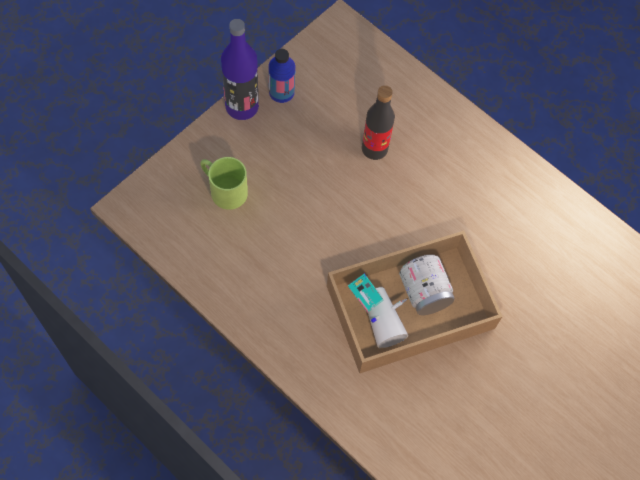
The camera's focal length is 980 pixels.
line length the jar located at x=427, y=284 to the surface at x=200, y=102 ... 1.38 m
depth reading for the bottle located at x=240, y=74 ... 2.04 m
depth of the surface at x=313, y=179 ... 2.15 m
